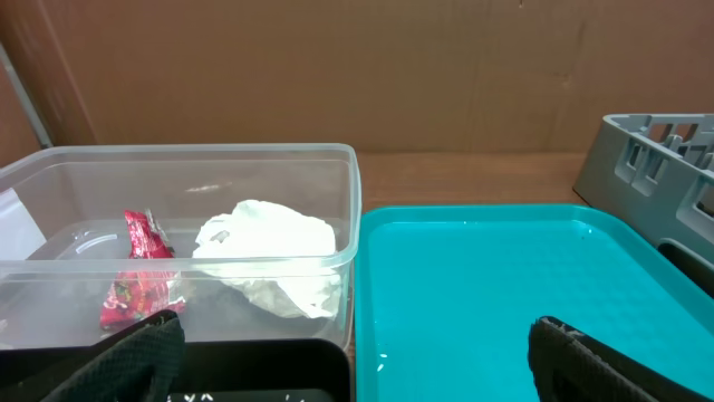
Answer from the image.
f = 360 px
the surface at (412, 67) distance from lens: 55.3 cm
depth to the surface at (658, 191): 36.8 cm
real distance the surface at (54, 36) to the surface at (389, 188): 56.9 cm
the surface at (54, 36) depth: 55.5 cm
camera-to-surface at (431, 256) distance: 37.8 cm
dist the surface at (658, 191) to the surface at (431, 256): 24.3 cm
